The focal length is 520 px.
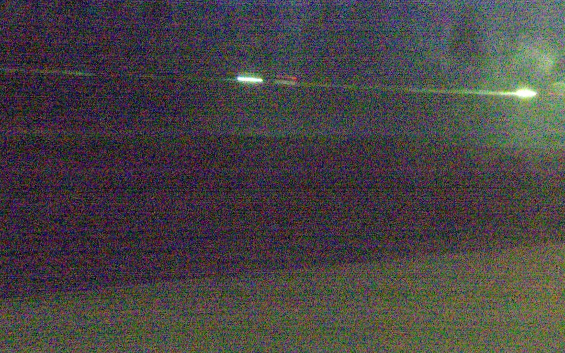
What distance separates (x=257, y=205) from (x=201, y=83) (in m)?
36.1

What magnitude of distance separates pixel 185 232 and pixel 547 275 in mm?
2809

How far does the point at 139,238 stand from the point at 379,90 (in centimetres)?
4899

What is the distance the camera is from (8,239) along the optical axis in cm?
300

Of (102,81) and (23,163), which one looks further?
(102,81)

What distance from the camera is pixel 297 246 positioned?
3.37 m

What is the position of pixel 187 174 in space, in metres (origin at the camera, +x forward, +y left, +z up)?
(3.90, 0.69, 0.01)

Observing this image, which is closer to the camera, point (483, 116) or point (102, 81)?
point (102, 81)

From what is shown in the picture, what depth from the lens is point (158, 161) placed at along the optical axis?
4041 mm

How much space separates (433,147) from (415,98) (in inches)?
1862

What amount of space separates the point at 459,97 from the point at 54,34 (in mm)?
36899

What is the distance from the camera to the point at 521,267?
378 centimetres

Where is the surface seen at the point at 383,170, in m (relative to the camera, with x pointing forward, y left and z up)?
(4.71, -0.94, 0.06)

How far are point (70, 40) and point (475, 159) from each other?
119 ft

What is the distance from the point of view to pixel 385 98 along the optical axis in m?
49.8

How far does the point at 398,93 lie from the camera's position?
50721mm

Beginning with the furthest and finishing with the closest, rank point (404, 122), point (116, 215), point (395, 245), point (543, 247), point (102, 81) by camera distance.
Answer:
1. point (404, 122)
2. point (102, 81)
3. point (543, 247)
4. point (395, 245)
5. point (116, 215)

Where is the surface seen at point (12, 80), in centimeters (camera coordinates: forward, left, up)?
(3952, 1939, 675)

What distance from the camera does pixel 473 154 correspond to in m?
5.61

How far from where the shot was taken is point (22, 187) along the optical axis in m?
3.47

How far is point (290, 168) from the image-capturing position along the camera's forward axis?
4.46 metres

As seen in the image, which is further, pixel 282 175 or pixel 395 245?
pixel 282 175

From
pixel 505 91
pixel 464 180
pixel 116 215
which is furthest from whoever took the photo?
pixel 505 91
